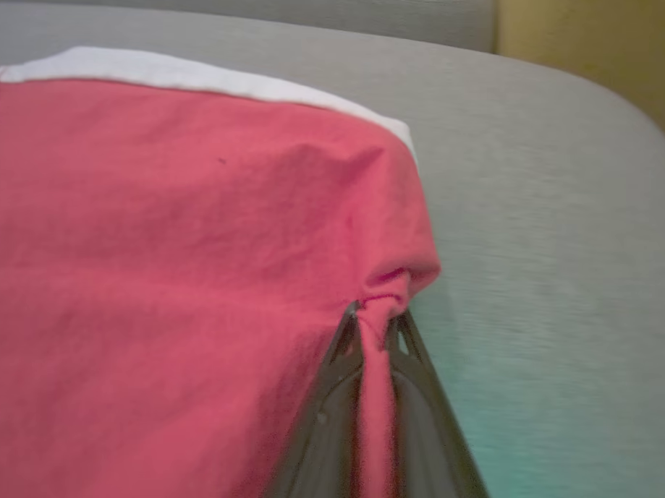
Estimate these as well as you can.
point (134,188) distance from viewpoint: 15.3 centimetres
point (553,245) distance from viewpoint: 16.5 centimetres
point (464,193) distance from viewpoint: 17.8 centimetres
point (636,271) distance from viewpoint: 16.3 centimetres
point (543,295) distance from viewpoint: 14.9 centimetres
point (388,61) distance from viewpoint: 24.6 centimetres
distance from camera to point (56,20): 24.1 centimetres
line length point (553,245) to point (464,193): 5.1 centimetres
